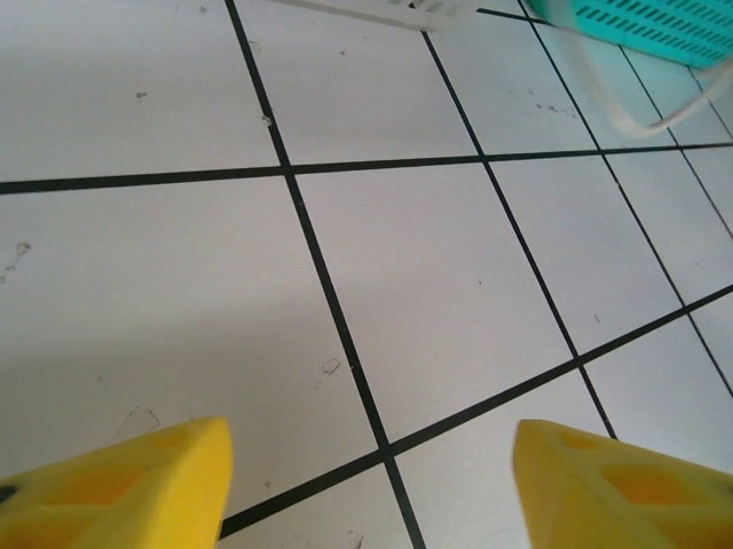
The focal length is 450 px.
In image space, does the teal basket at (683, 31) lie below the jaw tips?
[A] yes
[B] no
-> [B] no
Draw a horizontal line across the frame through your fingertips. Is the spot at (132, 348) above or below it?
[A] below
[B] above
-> [B] above
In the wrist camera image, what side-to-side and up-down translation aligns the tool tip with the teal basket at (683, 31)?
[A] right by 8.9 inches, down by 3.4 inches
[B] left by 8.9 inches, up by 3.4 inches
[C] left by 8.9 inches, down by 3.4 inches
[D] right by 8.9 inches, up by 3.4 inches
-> [D] right by 8.9 inches, up by 3.4 inches
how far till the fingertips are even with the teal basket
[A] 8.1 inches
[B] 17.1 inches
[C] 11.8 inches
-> [C] 11.8 inches
